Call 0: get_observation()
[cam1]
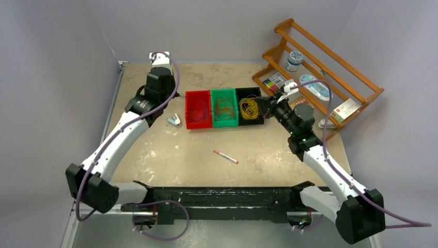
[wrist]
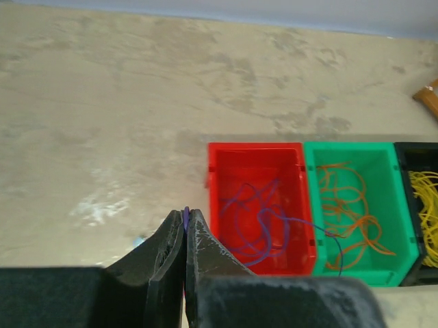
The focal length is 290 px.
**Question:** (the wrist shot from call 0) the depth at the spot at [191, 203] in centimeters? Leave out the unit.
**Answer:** 41.6

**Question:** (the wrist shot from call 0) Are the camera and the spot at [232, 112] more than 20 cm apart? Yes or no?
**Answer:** Yes.

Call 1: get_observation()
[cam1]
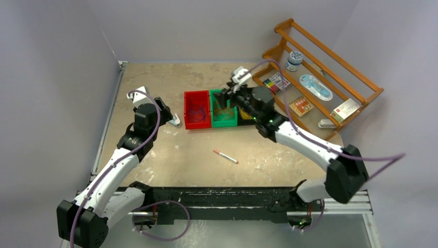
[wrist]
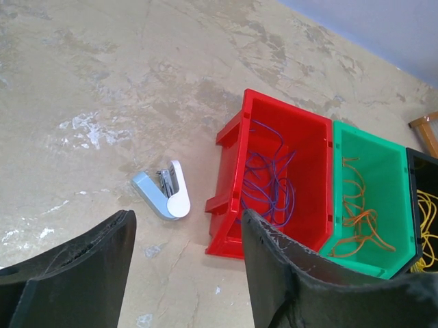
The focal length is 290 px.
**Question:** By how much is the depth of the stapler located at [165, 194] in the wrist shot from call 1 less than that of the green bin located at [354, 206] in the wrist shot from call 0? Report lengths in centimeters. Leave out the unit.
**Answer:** 11.4

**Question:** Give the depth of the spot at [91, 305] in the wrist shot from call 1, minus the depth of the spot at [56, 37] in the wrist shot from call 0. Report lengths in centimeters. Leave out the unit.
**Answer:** -38.5

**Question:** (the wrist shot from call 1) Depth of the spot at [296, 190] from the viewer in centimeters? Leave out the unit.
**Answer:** 38.7

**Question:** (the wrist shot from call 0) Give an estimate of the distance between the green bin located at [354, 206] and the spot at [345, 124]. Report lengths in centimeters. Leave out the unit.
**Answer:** 13.6

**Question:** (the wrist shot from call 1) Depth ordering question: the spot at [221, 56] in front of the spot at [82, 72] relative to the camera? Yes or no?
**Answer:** No.

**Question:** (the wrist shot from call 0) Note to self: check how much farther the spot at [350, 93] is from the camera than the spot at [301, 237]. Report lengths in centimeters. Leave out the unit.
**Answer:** 14.9

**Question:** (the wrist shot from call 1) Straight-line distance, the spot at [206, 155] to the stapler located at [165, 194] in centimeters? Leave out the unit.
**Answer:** 8.4

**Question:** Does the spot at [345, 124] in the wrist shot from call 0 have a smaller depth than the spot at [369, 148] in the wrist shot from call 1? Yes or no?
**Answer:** No.

